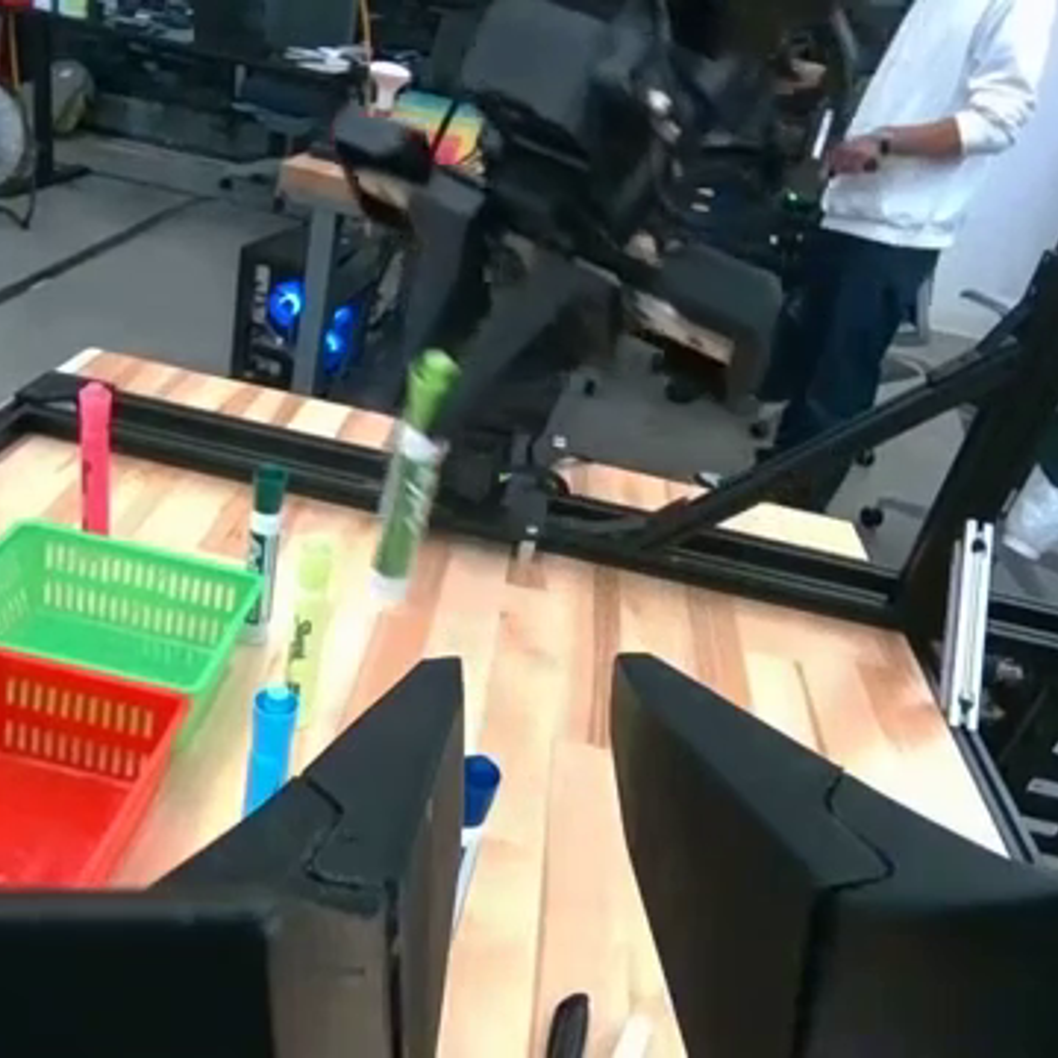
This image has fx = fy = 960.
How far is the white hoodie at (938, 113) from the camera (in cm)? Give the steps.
True size ≈ 28.5 cm
Edges: (875, 80), (1005, 148)
Size in pixels = sqrt((1005 - 875)^2 + (148 - 80)^2) = 147 px
Depth = focal length * true size / size in pixels = 960 * 28.5 / 147 = 186.1 cm
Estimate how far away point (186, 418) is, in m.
0.80
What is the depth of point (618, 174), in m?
0.32
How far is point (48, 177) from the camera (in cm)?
440.6
